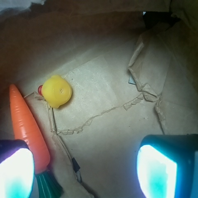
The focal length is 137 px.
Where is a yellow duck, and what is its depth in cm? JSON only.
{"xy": [57, 91], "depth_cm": 14.1}
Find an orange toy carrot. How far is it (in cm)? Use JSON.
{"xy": [27, 123], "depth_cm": 13.8}
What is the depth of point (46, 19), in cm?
11.9
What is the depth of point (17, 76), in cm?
15.4
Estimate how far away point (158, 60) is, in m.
0.148
